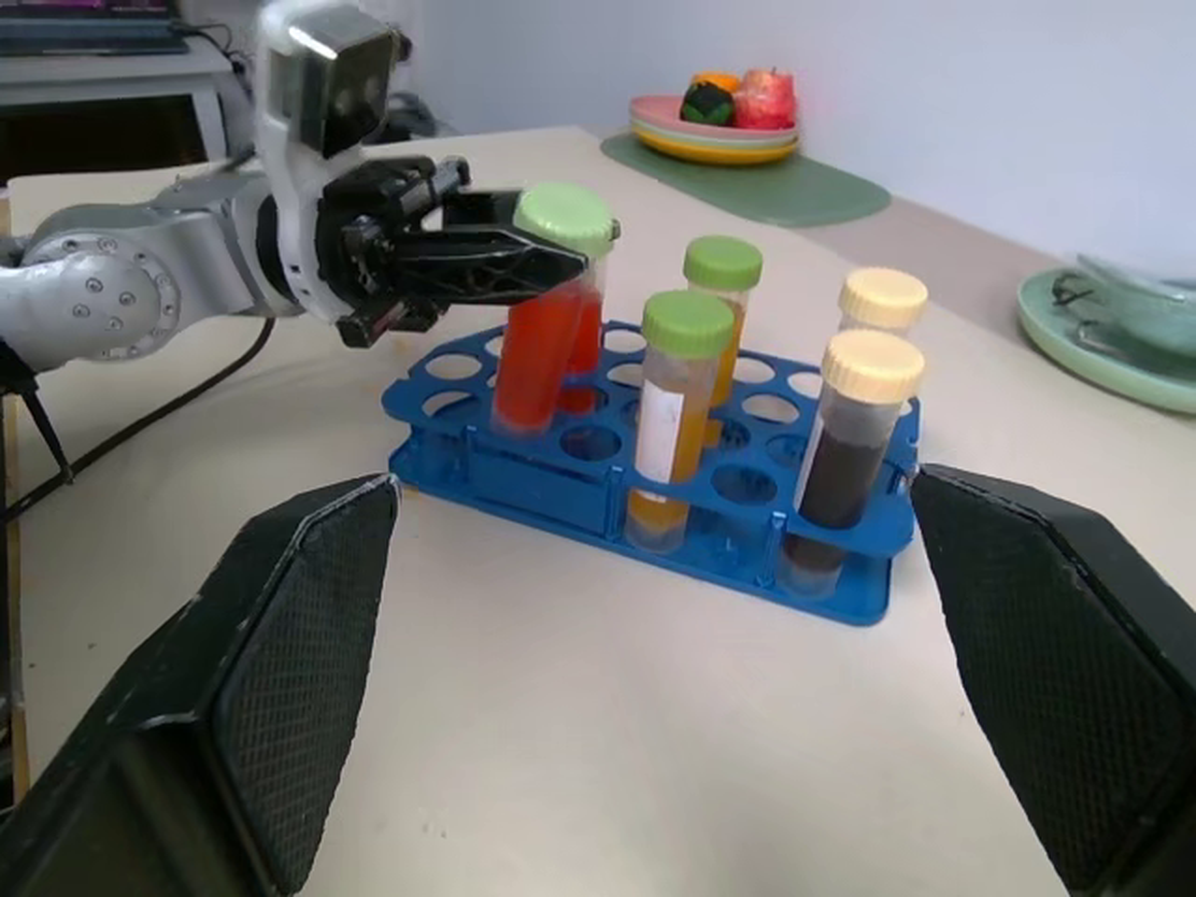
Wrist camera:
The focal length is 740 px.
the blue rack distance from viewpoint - 0.325 meters
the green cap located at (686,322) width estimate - 0.032 meters
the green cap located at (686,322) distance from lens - 0.256 meters
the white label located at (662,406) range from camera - 0.275 meters
